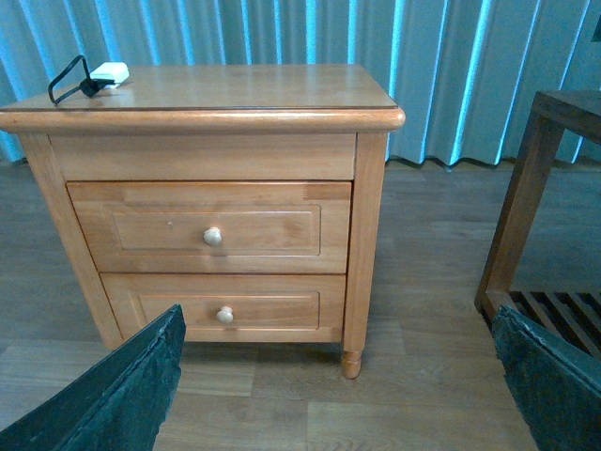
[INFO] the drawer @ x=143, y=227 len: 0.366 m
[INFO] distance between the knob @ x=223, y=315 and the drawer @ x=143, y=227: 0.178 m
